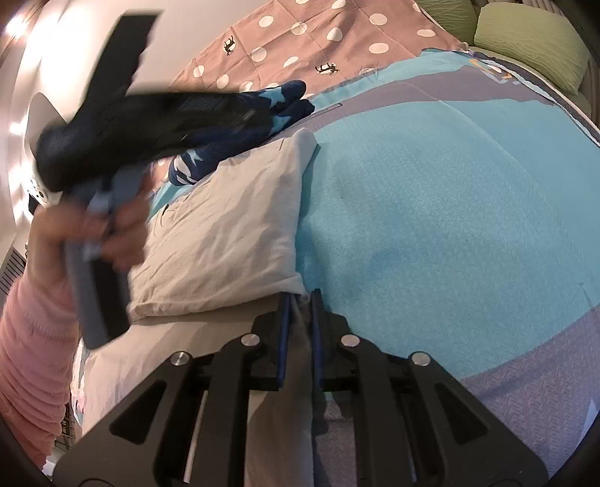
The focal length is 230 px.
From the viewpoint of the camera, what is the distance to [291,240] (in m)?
0.143

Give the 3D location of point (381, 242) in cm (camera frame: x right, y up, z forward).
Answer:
(4.3, -0.2, 11.8)

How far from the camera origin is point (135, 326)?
196 millimetres

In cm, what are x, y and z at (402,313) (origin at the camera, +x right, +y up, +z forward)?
(4.5, -3.3, 9.1)

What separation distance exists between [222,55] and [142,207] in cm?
106.4

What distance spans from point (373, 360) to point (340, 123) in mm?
230

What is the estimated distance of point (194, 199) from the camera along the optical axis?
0.297 m

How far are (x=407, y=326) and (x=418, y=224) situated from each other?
0.185 feet

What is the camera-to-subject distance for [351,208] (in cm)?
14.4

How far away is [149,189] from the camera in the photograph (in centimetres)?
11.5

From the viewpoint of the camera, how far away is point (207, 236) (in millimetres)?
199

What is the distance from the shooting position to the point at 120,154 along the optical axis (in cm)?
7.9

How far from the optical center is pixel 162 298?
7.12 inches

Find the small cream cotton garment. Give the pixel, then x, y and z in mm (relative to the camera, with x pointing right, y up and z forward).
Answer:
[233, 240], at (-51, -2, 169)

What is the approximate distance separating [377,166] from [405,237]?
6.8cm

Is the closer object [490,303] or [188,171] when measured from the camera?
[490,303]

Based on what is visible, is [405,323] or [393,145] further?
[393,145]

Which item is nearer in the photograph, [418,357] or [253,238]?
[418,357]
